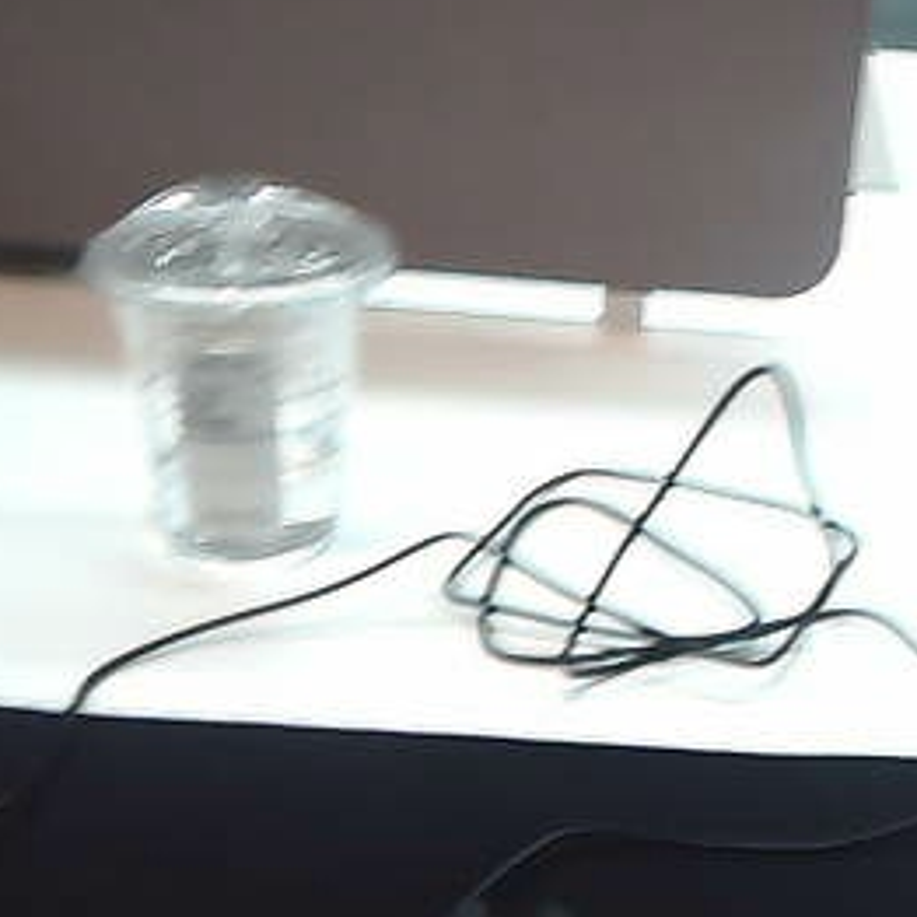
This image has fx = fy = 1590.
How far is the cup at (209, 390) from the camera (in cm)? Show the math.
Actual size ≈ 12.7 cm
Opposite edges: (176, 542), (257, 177)
Apparent size = √((257 - 176)² + (542 - 177)²) = 374 px
Depth = focal length × actual size / apparent size = 1590 × 12.7 / 374 = 54.0 cm
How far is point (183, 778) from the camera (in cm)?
42.3
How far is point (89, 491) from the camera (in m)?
0.580
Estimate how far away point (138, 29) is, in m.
0.713
